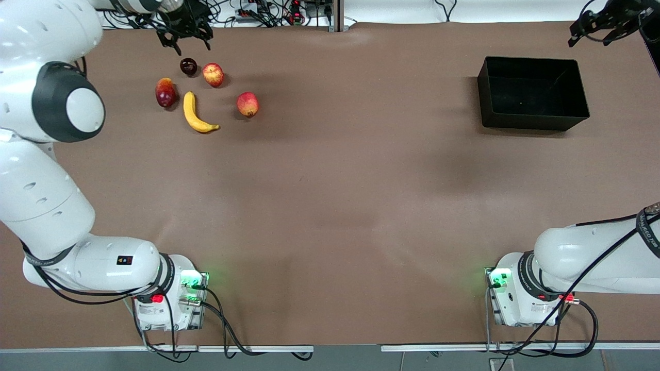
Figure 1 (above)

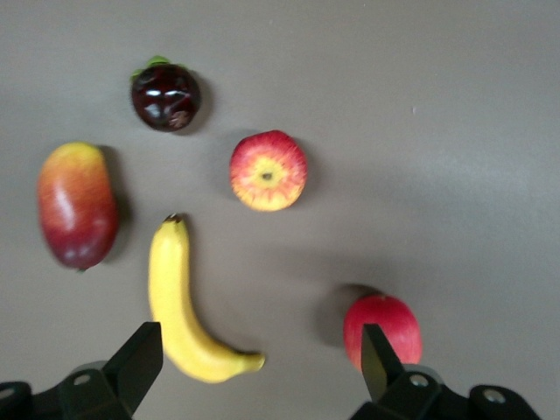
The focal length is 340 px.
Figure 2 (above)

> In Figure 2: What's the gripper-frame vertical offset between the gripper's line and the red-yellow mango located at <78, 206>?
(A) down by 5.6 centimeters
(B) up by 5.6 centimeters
(B)
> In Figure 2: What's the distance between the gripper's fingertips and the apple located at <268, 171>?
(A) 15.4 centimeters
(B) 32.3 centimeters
(A)
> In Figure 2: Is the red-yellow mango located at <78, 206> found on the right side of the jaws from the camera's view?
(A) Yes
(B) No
(B)
